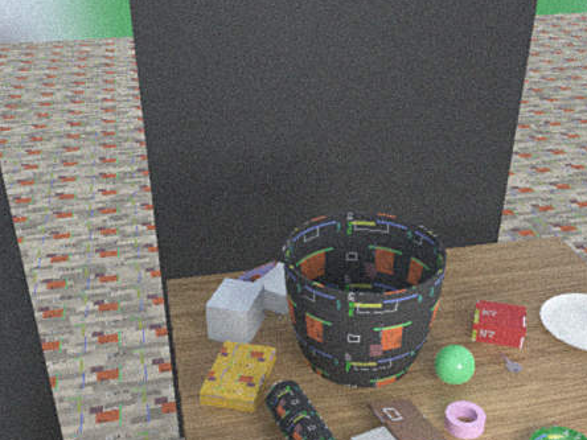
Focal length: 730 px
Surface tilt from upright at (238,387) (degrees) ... 90
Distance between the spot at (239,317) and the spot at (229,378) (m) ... 0.110
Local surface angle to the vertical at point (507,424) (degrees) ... 90
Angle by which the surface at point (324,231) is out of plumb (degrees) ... 2
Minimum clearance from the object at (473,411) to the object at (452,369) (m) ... 0.039
